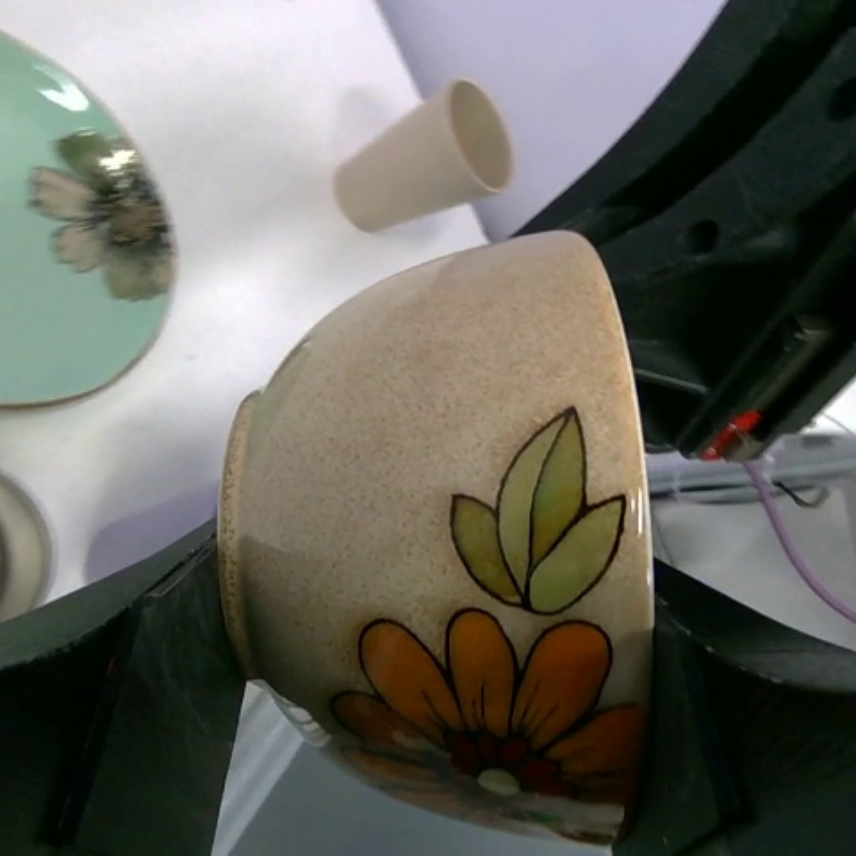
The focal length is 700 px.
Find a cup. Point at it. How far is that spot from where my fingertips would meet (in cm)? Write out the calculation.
Where the fingertips would meet: pixel (415, 515), depth: about 14.9 cm
Cup: pixel (443, 156), depth: about 50.0 cm
Ahead = object depth - fingertip depth = 50.0 - 14.9 = 35.1 cm
Right of the fingertips: about 0.6 cm
Down from the fingertips: about -21.6 cm
Straight-line distance = sqrt(ahead^2 + right^2 + down^2) = sqrt(35.1^2 + 0.6^2 + (-21.6)^2) = 41.2 cm
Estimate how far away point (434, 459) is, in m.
0.094
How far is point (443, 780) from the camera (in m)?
0.103
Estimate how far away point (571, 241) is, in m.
0.114
